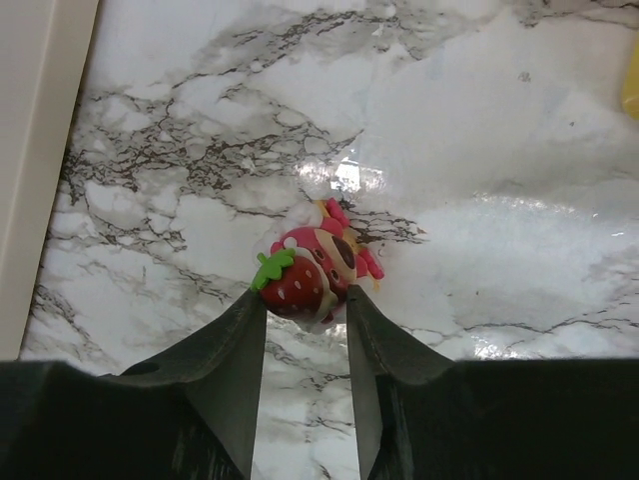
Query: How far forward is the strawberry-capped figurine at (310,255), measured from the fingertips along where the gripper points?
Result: 0.007 m.
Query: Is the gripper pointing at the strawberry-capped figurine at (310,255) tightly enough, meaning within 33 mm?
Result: Yes.
